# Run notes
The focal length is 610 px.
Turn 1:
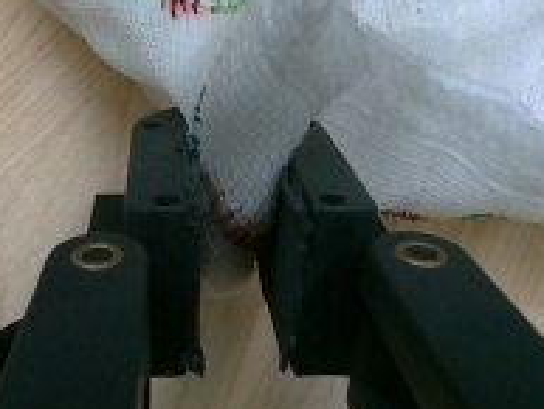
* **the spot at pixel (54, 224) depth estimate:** 0.121 m.
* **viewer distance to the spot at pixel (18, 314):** 0.114 m.
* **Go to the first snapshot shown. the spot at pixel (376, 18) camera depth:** 0.145 m.
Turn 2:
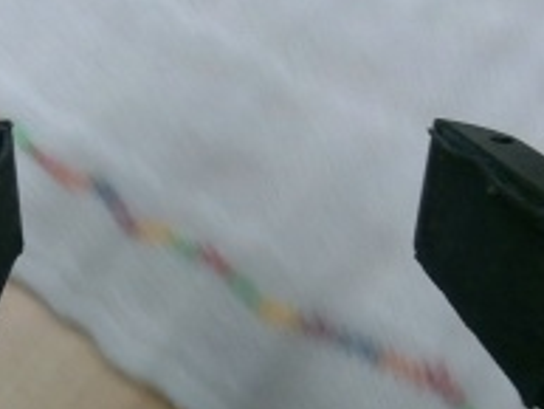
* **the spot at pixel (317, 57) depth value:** 0.186 m.
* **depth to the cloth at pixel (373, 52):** 0.188 m.
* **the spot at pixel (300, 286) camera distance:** 0.156 m.
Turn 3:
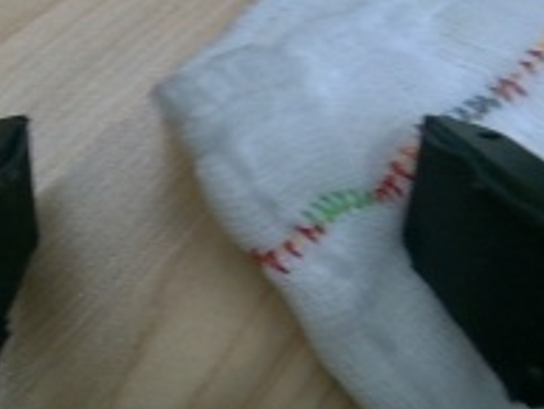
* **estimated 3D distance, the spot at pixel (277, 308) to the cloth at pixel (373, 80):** 0.041 m.
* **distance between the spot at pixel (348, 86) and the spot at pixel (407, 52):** 0.013 m.
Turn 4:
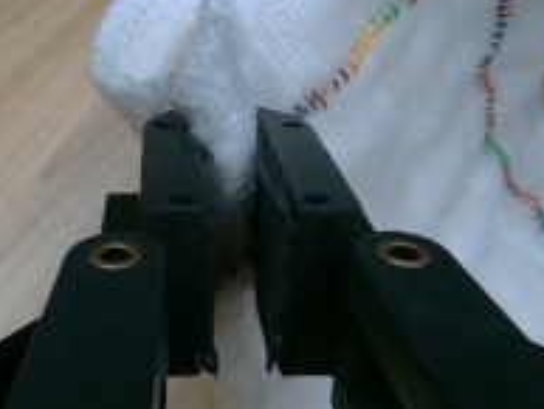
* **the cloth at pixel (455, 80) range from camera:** 0.152 m.
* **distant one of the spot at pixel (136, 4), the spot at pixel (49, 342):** The spot at pixel (136, 4).
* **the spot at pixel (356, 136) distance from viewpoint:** 0.127 m.
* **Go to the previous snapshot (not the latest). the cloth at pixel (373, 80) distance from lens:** 0.101 m.
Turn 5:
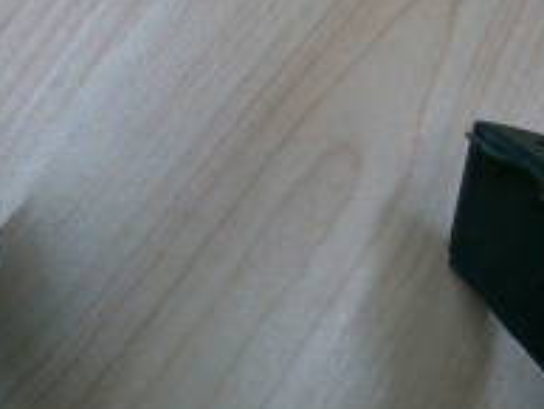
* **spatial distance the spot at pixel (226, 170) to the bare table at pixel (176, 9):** 0.037 m.
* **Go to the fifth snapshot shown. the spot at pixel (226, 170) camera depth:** 0.112 m.
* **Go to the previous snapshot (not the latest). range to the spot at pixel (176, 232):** 0.079 m.
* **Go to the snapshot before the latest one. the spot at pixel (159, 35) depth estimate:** 0.108 m.
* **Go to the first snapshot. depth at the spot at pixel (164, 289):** 0.081 m.
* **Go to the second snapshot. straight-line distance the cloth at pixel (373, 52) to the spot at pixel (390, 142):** 0.031 m.
